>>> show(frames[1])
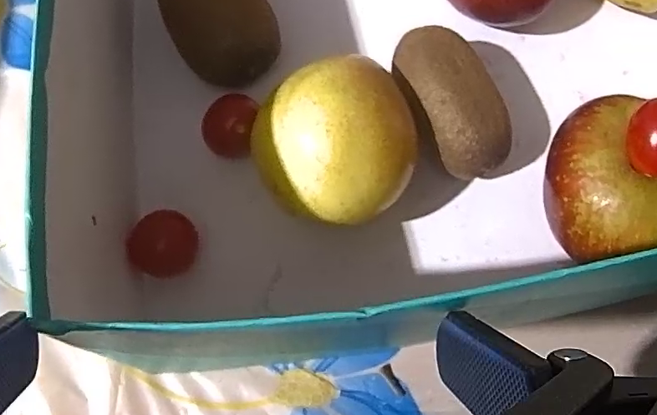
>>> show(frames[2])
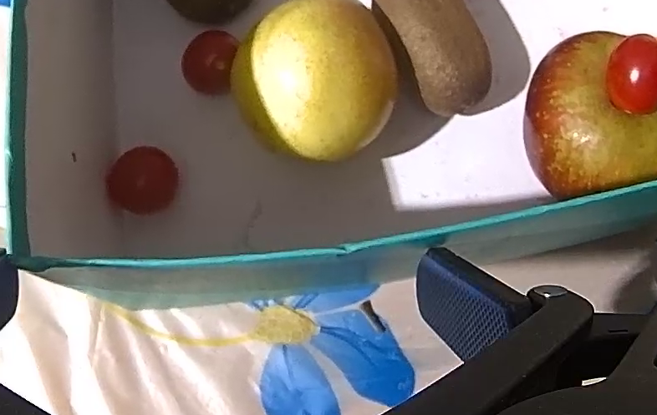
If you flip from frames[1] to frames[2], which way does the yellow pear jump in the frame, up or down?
up
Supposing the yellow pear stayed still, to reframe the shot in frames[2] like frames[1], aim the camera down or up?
up
